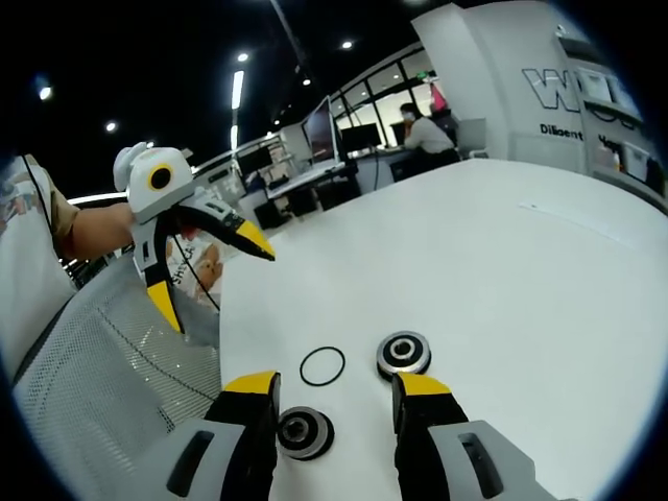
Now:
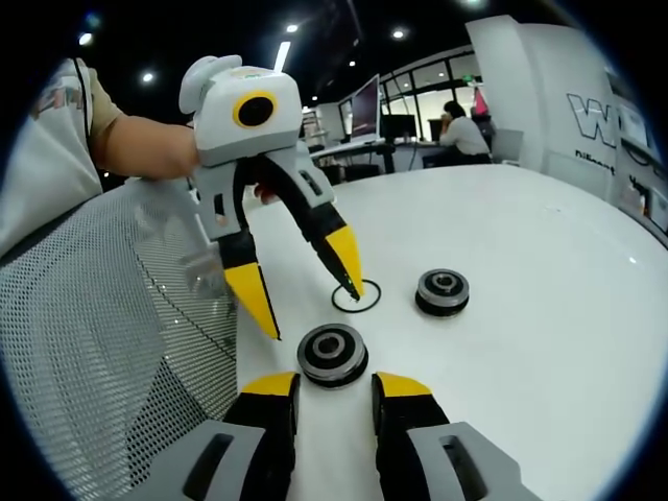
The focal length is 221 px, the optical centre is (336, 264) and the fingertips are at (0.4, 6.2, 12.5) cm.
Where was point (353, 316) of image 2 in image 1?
[320, 389]
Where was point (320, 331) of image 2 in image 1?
[287, 415]
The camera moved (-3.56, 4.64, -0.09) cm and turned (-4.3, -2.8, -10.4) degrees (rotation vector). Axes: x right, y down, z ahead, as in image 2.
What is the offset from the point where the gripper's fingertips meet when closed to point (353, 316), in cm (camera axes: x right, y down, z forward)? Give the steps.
Match in image 1: (320, 389)
Lens distortion: too large to triangulate
Depth ≈ 17.1 cm
Right of the camera = (x - centre x) * depth / focal length = (353 - 336) * 17.1 / 221 = 1.3 cm
Down from the camera = (y - centre y) * depth / focal length = (316 - 264) * 17.1 / 221 = 4.0 cm
From the fingertips = (right, down, depth) - fingertips = (1.3, 4.0, 17.1) - (0.4, 6.2, 12.5) = (0.9, -2.2, 4.6) cm
Between the fingers? no
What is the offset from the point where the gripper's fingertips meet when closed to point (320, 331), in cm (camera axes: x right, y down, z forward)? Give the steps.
Match in image 1: (287, 415)
Lens distortion: too large to triangulate
Depth ≈ 14.0 cm
Right of the camera ≈ -1.0 cm
Down from the camera ≈ 4.4 cm
From the fingertips = (right, down, depth) - fingertips = (-1.0, 4.4, 14.0) - (0.4, 6.2, 12.5) = (-1.4, -1.8, 1.5) cm
Between the fingers? no
